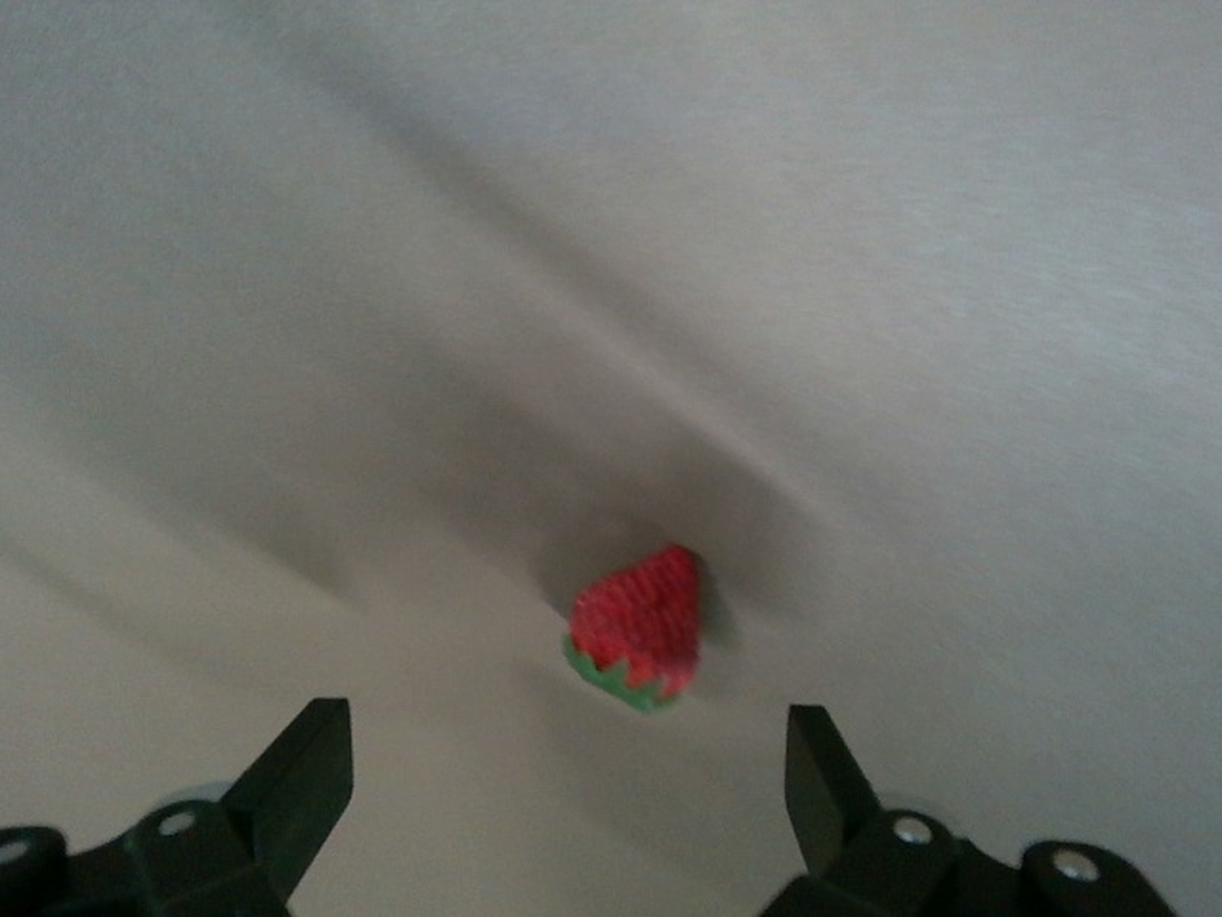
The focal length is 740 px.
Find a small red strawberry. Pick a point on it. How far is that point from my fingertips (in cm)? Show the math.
Where the fingertips would meet: pixel (570, 746), depth: about 16.4 cm
Small red strawberry: pixel (634, 625), depth: about 16.2 cm
Forward = object depth - fingertip depth = 16.2 - 16.4 = -0.2 cm
Right of the fingertips: about 1.4 cm
Down from the fingertips: about -2.7 cm
Total distance = sqrt(forward^2 + right^2 + down^2) = sqrt((-0.2)^2 + 1.4^2 + (-2.7)^2) = 3.0 cm
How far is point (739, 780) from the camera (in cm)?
20.2
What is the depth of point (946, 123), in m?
0.138
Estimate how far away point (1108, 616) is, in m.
0.168
